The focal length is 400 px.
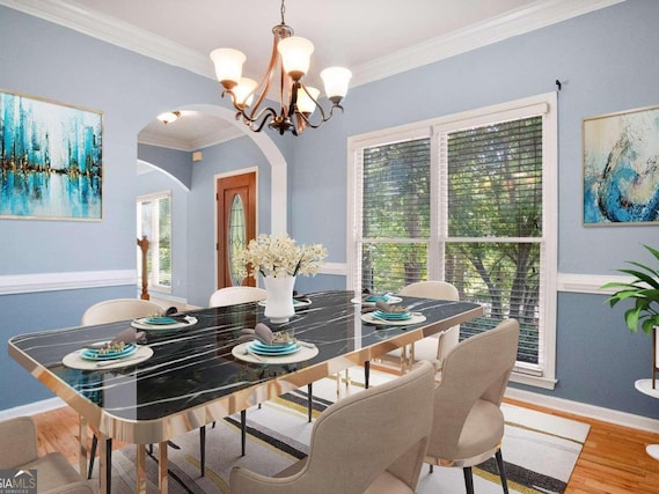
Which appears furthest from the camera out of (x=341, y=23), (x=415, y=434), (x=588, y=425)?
(x=341, y=23)

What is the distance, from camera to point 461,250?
3319 millimetres

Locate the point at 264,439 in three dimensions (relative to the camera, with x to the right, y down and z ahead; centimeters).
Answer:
(-38, 114, 239)

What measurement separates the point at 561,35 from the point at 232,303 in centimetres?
289

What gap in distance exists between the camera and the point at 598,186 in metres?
2.63

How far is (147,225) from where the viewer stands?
25.7 ft

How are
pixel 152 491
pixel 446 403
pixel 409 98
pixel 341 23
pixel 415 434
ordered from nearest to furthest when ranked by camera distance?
1. pixel 415 434
2. pixel 446 403
3. pixel 152 491
4. pixel 341 23
5. pixel 409 98

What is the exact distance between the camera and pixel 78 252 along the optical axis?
3.01 metres

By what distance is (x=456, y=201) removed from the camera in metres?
3.34

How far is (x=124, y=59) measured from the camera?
126 inches

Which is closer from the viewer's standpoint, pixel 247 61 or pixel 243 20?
pixel 243 20

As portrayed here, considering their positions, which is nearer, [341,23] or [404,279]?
[341,23]

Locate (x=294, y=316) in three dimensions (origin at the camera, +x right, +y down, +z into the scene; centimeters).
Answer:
(-17, 33, 193)

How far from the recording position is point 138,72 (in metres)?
3.29

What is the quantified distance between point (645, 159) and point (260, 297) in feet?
8.43

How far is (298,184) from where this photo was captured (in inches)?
179

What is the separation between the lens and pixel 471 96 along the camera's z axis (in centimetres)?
322

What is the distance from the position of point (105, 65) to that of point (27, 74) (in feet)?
1.78

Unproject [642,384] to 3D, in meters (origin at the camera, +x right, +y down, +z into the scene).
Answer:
(1.77, 0.78, 2.26)

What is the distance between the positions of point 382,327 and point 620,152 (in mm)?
2066

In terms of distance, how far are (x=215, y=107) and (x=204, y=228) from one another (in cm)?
288

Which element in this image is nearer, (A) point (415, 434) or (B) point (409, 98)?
(A) point (415, 434)

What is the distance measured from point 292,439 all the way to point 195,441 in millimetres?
565
